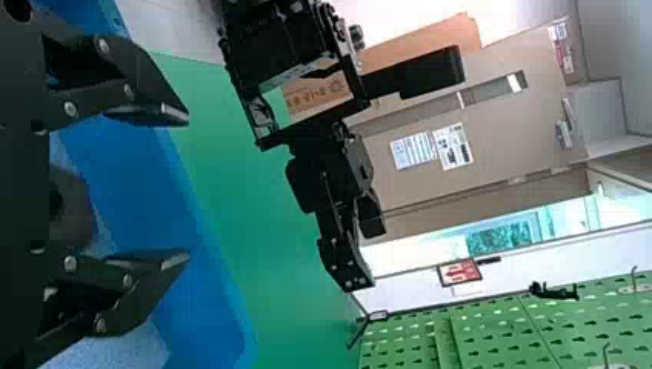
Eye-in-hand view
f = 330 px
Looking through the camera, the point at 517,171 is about 2.31 meters away.
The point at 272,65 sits 0.25 meters from the camera.
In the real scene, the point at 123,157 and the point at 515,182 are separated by 2.57 meters, point to point.
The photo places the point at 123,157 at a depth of 0.31 meters.
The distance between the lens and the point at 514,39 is 2.20 meters.
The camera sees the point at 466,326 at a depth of 0.99 meters.
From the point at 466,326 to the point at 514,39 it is 2.04 meters.
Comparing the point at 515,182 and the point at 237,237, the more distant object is the point at 515,182.
